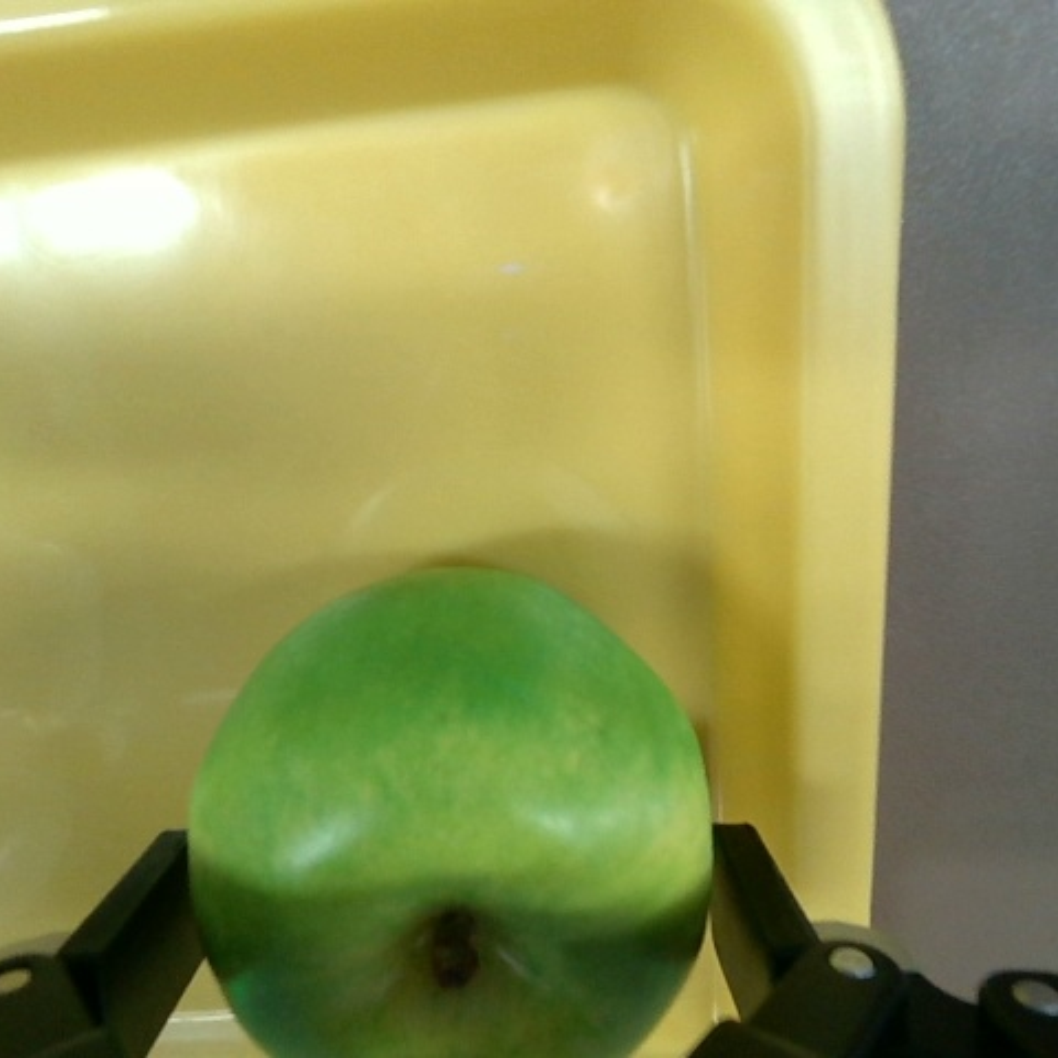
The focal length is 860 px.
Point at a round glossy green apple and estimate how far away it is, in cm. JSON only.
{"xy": [448, 814], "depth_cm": 10.3}
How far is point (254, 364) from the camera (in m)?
0.151
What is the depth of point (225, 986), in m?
0.116
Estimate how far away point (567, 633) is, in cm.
12.3
